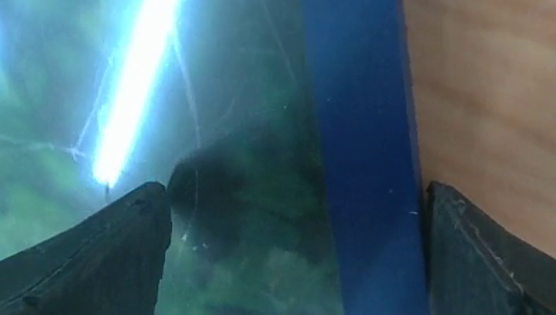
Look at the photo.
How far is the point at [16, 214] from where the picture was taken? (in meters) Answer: 0.173
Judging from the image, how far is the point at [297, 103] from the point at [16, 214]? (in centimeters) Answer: 8.8
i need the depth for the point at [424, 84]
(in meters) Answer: 0.142
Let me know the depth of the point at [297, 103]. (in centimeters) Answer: 14.2
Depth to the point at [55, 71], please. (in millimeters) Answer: 157
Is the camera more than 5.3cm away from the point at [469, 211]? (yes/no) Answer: yes
